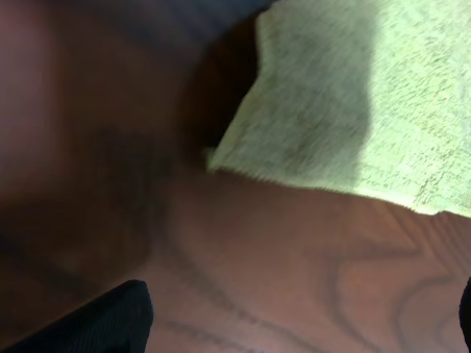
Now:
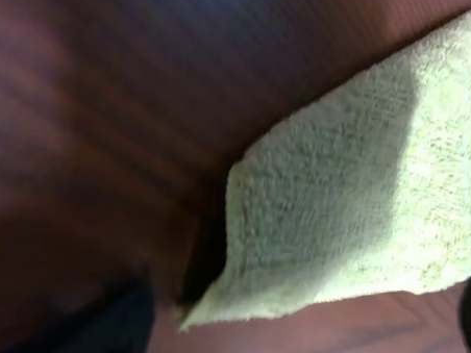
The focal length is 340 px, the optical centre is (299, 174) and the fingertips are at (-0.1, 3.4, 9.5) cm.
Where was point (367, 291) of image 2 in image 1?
[368, 194]
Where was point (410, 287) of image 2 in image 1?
[408, 203]
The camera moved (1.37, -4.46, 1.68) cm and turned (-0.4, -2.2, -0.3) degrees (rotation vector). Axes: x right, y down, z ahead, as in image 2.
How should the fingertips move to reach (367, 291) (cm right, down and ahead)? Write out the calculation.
Match in image 1: (368, 194)
Lens distortion: small
Without the rotation = (368, 194) rotated by (0.4, 2.2, 0.3) degrees = (382, 192)
Parallax in y = 192 − 291 = -99 px
Pixels from centre = 192 − 174 = 18 px
Depth = (focal length × move down − pixels from centre × move ahead) ÷ parallax = (340 × (-4.46) − 18 × 1.68) ÷ (-99) = (-1516.4 − 30.24) ÷ (-99) = -1546.64 ÷ (-99) = 15.6 cm
Right of the camera = (x − centre x) × depth ÷ focal length = (367 − 299) × 15.6 ÷ 340 = 3.1 cm
Down from the camera = (y − centre y) × depth ÷ focal length = (291 − 174) × 15.6 ÷ 340 = 5.4 cm
Offset = (right, down, depth) − fingertips = (3.1, 5.4, 15.6) − (-0.1, 3.4, 9.5) = (3.2, 2.0, 6.1) cm
Between the fingers? no
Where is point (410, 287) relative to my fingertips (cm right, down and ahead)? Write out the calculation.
Match in image 1: (408, 203)
Lens distortion: small
Without the rotation = (408, 203) rotated by (0.4, 2.2, 0.3) degrees = (422, 202)
Parallax in y = 202 − 287 = -85 px
Pixels from centre = 202 − 174 = 28 px
Depth = (focal length × move down − pixels from centre × move ahead) ÷ parallax = (340 × (-4.46) − 28 × 1.68) ÷ (-85) = (-1516.4 − 47.04) ÷ (-85) = -1563.44 ÷ (-85) = 18.4 cm
Right of the camera = (x − centre x) × depth ÷ focal length = (410 − 299) × 18.4 ÷ 340 = 6.0 cm
Down from the camera = (y − centre y) × depth ÷ focal length = (287 − 174) × 18.4 ÷ 340 = 6.1 cm
Offset = (right, down, depth) − fingertips = (6.0, 6.1, 18.4) − (-0.1, 3.4, 9.5) = (6.1, 2.7, 8.9) cm
Between the fingers? no
